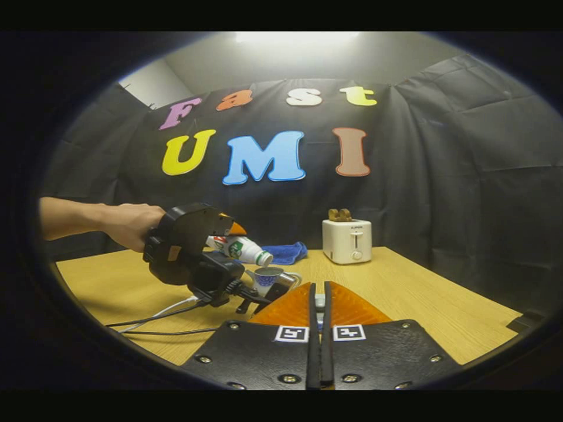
- What's the z-distance of the blue cloth @ (x=286, y=252) from the camera?
- About 62.5 cm
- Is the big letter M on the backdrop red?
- No, the M is blue.
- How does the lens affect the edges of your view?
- Dark, rounded fisheye edges
- How much is the distance from the blue cloth @ (x=286, y=252) to the spot @ (x=318, y=302)?
- About 53.1 cm
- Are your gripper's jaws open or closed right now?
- Nearly or fully closed
- What's the as-the-crow-flies distance from the wooden table @ (x=400, y=293) to the white toaster @ (x=346, y=240)?
- About 25.4 cm
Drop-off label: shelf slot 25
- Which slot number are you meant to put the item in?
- Slot 25
